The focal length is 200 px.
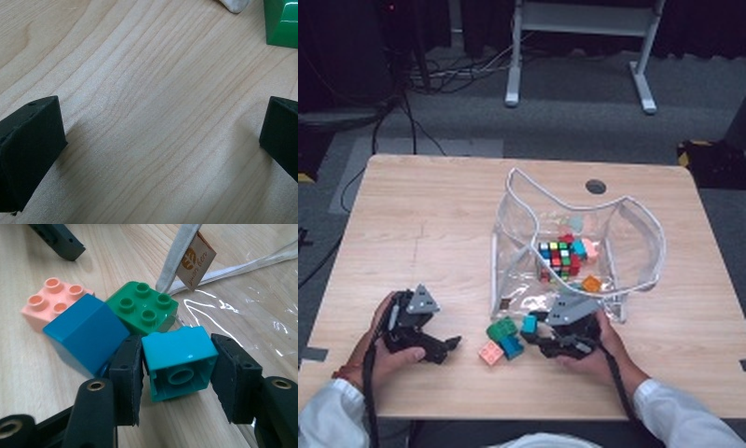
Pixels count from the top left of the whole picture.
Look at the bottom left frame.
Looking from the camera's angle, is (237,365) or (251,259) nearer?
(237,365)

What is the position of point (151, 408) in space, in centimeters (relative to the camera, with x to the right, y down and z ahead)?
(0.1, 3.9, 11.0)

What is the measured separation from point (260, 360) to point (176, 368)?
0.258 feet

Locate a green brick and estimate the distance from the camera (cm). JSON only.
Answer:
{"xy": [143, 313], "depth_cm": 11.8}

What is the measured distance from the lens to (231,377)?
7.2 cm

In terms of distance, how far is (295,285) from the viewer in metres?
0.173

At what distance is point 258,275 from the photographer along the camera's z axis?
0.177 metres

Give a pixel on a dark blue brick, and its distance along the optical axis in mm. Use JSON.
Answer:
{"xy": [87, 333], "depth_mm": 99}

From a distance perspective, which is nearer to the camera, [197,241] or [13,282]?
[197,241]

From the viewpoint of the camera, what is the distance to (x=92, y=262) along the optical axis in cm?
18.0

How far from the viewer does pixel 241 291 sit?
16.5 centimetres

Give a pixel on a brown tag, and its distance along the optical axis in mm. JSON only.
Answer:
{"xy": [196, 263], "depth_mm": 117}

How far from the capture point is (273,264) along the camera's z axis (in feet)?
0.616

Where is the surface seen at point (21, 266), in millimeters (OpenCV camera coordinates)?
(-105, -57, 172)

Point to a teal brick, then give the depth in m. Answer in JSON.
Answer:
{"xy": [177, 363], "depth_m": 0.076}

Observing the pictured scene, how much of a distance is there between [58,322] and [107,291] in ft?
0.222

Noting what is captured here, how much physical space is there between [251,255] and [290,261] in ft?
0.126

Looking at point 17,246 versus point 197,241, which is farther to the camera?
point 17,246

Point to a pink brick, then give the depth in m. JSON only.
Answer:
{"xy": [50, 302], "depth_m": 0.124}

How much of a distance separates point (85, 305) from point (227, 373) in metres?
0.075

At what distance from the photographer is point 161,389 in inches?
3.52

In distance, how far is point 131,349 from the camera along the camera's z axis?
8.1 cm
